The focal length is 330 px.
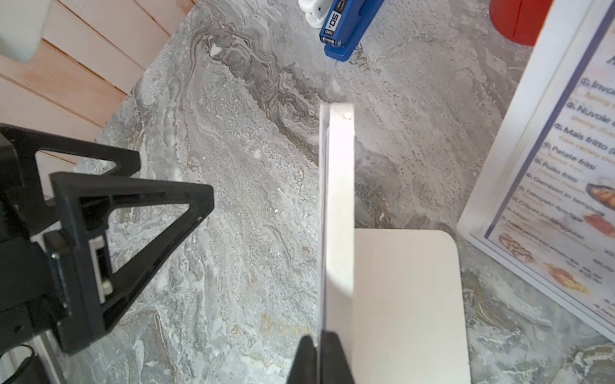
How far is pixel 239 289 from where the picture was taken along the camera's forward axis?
0.353 m

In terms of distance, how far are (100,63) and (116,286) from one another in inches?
19.95

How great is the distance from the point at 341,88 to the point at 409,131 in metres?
0.094

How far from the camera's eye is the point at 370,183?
0.325 meters

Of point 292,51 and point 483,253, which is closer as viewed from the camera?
point 483,253

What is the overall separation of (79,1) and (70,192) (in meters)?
0.489

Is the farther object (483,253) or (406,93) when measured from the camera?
(406,93)

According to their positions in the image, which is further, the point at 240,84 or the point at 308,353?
the point at 240,84

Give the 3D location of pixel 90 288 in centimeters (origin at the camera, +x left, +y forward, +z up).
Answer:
(8.4, 13.6, -3.4)

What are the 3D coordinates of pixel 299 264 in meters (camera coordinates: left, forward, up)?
(0.008, 0.334, -0.066)

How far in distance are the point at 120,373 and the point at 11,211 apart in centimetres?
32.1

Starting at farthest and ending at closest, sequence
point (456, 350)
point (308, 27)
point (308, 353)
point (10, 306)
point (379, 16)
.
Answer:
1. point (308, 27)
2. point (379, 16)
3. point (456, 350)
4. point (10, 306)
5. point (308, 353)

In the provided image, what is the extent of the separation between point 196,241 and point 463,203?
28.7 cm

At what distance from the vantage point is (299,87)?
1.284ft

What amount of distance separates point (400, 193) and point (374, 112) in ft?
0.289

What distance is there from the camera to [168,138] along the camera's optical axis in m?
0.455

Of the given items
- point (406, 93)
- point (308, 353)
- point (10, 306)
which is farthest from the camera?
point (406, 93)

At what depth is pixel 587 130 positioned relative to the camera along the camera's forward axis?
13.7 centimetres

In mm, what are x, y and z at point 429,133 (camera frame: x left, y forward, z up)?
(-119, 313, 54)

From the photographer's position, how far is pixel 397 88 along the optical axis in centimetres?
33.9

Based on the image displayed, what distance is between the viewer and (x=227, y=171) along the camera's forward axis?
40.1cm

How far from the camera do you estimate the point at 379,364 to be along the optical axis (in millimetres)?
280

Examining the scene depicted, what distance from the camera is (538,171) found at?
0.170 m
